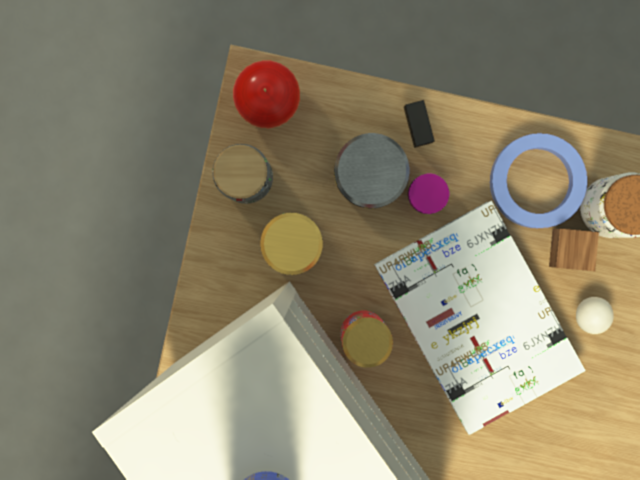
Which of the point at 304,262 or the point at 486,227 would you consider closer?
the point at 304,262

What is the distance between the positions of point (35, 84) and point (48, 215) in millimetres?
254

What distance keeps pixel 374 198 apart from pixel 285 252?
5.68 inches

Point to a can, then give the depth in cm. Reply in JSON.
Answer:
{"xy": [371, 170], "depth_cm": 138.0}

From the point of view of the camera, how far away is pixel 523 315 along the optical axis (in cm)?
137.9

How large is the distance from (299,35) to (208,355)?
1.53m

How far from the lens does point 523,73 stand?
236.0 centimetres

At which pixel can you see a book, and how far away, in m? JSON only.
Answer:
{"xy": [479, 317], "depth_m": 1.379}

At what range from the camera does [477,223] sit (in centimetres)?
137.9

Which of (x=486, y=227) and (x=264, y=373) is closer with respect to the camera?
(x=264, y=373)

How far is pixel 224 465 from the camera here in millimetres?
913

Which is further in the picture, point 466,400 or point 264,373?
point 466,400

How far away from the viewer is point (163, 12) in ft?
7.74

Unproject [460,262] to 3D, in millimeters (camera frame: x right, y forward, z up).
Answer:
(159, 1379, -25)

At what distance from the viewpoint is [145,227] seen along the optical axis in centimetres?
235.9

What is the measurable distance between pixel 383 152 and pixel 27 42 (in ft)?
3.94

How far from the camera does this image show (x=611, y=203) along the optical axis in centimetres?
129.4

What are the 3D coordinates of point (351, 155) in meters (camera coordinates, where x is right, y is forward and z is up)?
(0.036, 1.380, 0.095)

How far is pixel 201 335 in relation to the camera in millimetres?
1415
